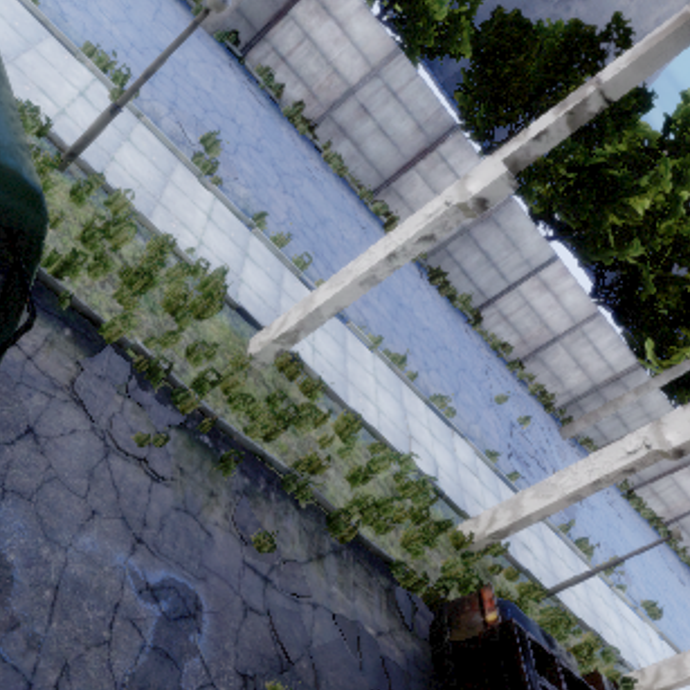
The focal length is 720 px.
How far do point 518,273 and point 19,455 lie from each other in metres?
21.7

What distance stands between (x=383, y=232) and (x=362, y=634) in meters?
16.0

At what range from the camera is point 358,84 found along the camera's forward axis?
22.3 m

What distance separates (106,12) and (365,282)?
30.4ft

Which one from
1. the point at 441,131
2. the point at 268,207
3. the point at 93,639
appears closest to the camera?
the point at 93,639

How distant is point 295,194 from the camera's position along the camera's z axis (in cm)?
1855

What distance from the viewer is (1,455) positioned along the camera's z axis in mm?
6658

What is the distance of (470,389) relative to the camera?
70.2 feet

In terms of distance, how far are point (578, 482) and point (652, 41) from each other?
751cm

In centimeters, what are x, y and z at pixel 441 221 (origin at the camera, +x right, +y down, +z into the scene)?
(134, -173, 1027)

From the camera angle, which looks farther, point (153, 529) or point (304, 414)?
point (304, 414)

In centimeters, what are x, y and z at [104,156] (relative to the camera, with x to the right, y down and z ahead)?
(-393, -306, 1160)

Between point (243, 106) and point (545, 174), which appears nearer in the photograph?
point (243, 106)

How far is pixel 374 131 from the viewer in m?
23.2

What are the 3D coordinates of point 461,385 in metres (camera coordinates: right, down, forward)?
(3.32, 1.19, 20.90)

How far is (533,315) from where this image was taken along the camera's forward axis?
27.1m

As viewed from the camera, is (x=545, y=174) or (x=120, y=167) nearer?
(x=120, y=167)

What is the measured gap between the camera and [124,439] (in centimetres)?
806

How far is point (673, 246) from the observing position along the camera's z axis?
1180 inches

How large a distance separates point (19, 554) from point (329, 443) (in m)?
6.15

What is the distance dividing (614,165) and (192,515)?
978 inches

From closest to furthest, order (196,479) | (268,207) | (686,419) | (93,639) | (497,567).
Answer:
(93,639) < (196,479) < (686,419) < (497,567) < (268,207)

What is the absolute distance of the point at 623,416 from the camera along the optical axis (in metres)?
29.8
